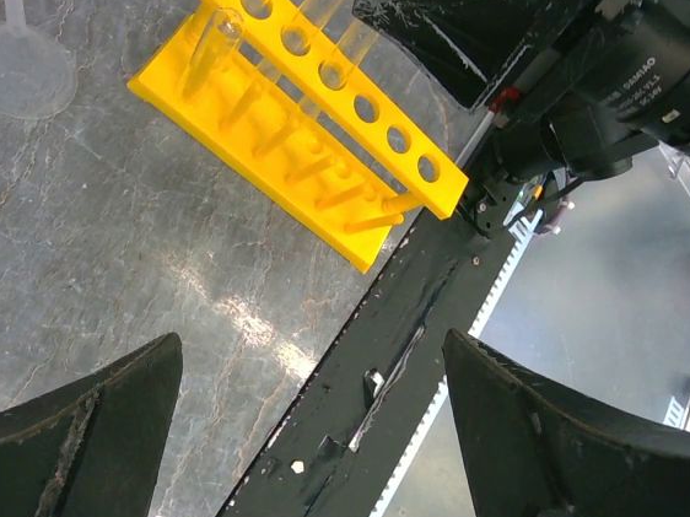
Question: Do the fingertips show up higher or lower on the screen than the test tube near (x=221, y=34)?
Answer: lower

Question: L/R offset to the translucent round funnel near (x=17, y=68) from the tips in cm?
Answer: left 19.3

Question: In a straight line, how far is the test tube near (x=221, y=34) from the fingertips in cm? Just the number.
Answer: 21.7

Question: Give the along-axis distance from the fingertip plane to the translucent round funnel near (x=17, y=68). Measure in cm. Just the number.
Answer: 22.3

